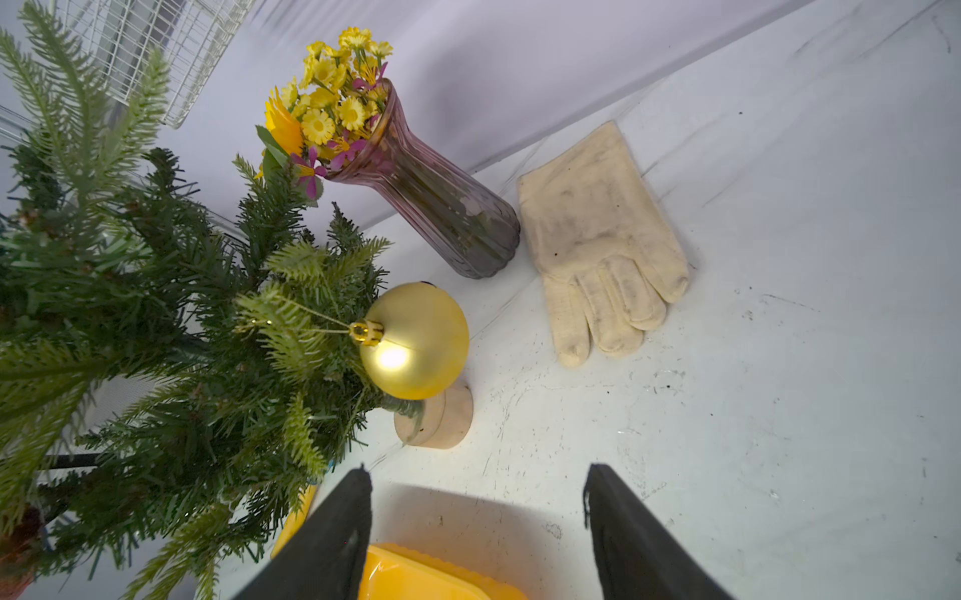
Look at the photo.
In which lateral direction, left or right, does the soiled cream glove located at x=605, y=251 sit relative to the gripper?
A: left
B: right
B
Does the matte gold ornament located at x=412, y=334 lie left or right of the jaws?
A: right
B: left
B
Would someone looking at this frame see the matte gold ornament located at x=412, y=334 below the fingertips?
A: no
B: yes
A
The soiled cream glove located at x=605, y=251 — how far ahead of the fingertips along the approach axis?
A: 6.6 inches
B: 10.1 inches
B
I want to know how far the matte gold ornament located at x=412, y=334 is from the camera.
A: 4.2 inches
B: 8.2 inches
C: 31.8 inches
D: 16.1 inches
B
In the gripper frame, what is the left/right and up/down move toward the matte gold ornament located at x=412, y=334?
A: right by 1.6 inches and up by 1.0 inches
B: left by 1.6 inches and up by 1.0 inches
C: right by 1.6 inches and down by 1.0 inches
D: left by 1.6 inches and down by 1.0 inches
D
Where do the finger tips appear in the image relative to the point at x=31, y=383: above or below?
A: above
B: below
B
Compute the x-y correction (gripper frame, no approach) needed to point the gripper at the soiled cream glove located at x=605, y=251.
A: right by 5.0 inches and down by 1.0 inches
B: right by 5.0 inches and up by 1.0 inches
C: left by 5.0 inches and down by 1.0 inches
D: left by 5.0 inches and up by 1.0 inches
A
